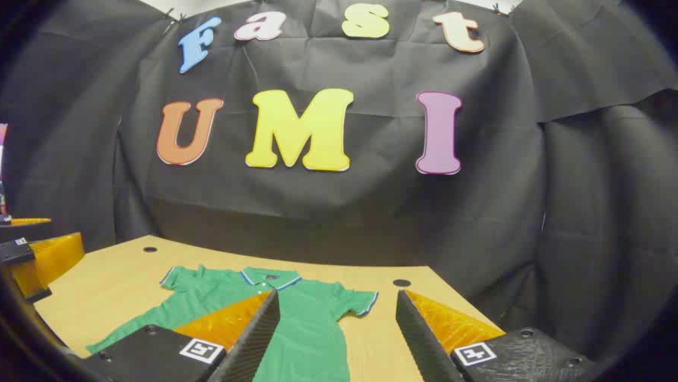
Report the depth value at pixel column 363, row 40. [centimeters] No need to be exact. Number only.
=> 80
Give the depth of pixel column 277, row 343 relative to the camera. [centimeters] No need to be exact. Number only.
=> 34
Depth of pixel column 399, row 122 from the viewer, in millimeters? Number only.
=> 744
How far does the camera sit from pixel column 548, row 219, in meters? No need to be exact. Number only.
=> 0.63
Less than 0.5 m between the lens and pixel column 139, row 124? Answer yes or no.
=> No.
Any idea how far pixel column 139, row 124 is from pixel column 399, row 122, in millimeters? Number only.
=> 1050
